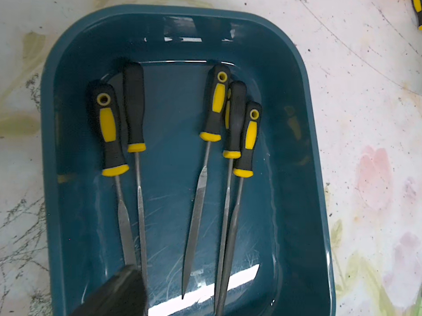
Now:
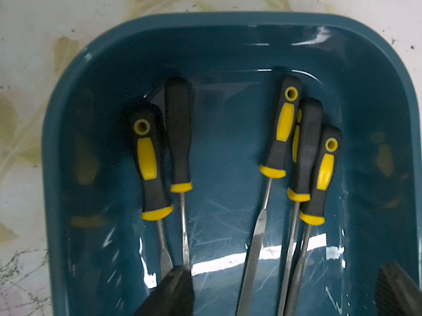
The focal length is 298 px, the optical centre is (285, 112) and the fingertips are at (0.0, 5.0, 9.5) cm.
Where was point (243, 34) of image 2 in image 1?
[185, 28]
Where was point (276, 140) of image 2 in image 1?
[212, 111]
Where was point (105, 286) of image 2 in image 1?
[73, 233]
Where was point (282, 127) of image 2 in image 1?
[216, 101]
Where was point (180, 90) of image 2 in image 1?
[136, 70]
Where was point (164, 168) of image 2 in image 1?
[121, 134]
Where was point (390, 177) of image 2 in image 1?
[299, 141]
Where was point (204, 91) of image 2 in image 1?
[152, 75]
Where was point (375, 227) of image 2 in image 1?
[292, 181]
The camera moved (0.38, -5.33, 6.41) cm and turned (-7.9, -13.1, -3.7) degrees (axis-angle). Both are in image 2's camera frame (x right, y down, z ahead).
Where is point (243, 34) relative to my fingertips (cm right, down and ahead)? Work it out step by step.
In image 1: (185, 28)
Lens distortion: small
Without the rotation = (185, 28) rotated by (7.9, 13.1, 3.7) degrees = (260, -18)
Disparity in y = -18 - 34 = -52 px
Pixels from centre = -18 - 112 = -130 px
Depth = (focal length * move down - pixels from centre * move ahead) / disparity = (298 * (-5.33) - (-130) * 6.41) / (-52) = (-1588.34 - (-833.3)) / (-52) = -755.04 / (-52) = 14.5 cm
Right of the camera: about -2.0 cm
Down from the camera: about -3.6 cm
Offset = (right, down, depth) - fingertips = (-2.0, -3.6, 14.5) - (0.0, 5.0, 9.5) = (-2.0, -8.6, 5.0) cm
Between the fingers? no
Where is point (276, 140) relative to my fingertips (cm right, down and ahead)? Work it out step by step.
In image 1: (212, 111)
Lens distortion: small
Without the rotation = (212, 111) rotated by (7.9, 13.1, 3.7) degrees = (283, 68)
Disparity in y = 68 - 140 = -72 px
Pixels from centre = 68 - 112 = -44 px
Depth = (focal length * move down - pixels from centre * move ahead) / disparity = (298 * (-5.33) - (-44) * 6.41) / (-72) = (-1588.34 - (-282.04)) / (-72) = -1306.3 / (-72) = 18.1 cm
Right of the camera = (x - centre x) * depth / focal length = (276 - 285) * 18.1 / 298 = -0.5 cm
Down from the camera = (y - centre y) * depth / focal length = (140 - 112) * 18.1 / 298 = 1.7 cm
Offset = (right, down, depth) - fingertips = (-0.5, 1.7, 18.1) - (0.0, 5.0, 9.5) = (-0.5, -3.3, 8.6) cm
Between the fingers? no
